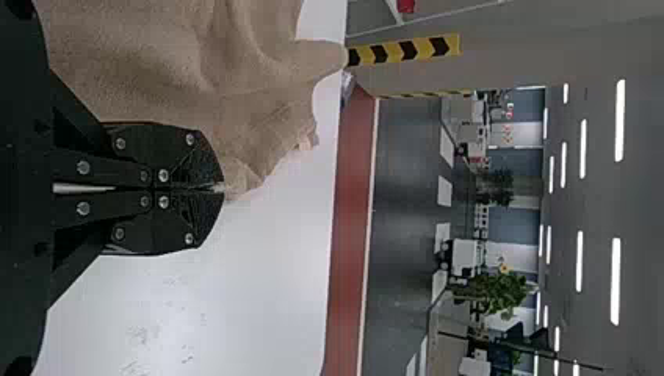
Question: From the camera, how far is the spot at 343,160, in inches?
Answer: I'd say 101.9 in.

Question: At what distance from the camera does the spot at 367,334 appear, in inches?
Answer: About 127.2 in from the camera.

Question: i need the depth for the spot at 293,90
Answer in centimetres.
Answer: Roughly 41.0 cm.

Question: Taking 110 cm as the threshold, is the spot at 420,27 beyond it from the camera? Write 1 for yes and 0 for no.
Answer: 1

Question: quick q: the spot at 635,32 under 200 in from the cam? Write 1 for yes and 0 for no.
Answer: 1

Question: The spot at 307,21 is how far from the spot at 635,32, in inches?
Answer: My estimate is 81.0 in.

